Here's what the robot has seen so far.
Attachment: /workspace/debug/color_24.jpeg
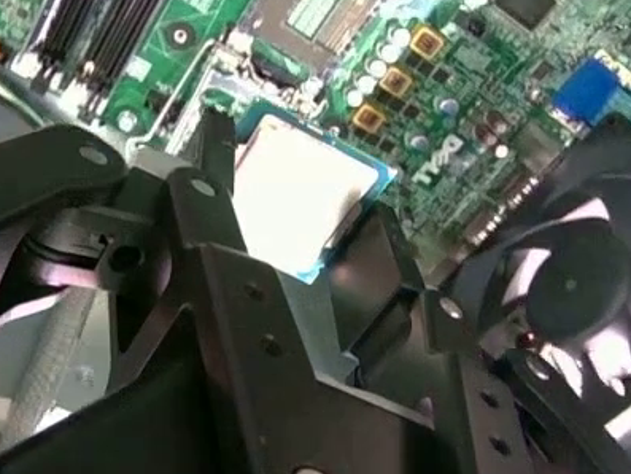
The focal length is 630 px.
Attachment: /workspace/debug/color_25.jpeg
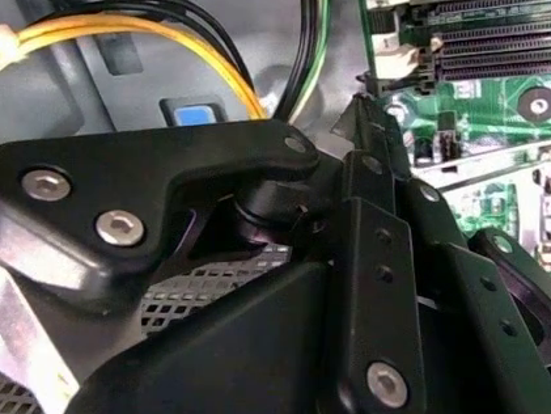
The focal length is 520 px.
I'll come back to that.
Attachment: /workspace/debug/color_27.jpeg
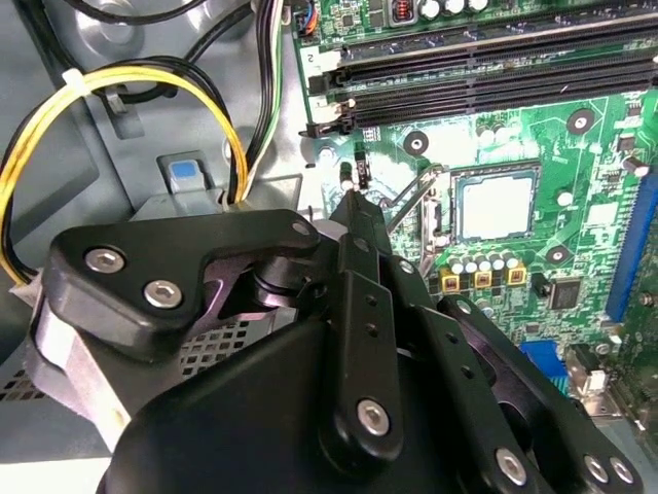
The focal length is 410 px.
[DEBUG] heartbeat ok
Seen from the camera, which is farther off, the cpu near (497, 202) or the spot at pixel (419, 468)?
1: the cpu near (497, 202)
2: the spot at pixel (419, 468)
1
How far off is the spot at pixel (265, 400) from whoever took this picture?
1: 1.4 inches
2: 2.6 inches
2
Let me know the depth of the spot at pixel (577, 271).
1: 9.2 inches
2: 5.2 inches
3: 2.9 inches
1
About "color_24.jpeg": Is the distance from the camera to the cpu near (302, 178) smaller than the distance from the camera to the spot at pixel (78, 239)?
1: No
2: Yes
1
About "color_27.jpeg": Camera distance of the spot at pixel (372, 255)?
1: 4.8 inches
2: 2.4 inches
1
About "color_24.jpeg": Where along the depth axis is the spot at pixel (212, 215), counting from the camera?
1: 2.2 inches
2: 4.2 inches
2
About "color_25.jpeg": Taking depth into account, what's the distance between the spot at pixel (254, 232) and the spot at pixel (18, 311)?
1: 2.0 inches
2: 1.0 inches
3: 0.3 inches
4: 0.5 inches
1
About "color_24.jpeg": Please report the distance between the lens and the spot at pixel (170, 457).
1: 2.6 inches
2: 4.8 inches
1
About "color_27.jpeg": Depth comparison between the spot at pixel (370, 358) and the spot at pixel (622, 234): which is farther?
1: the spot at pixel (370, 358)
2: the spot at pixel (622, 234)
2
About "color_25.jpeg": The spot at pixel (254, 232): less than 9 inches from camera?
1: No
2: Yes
2
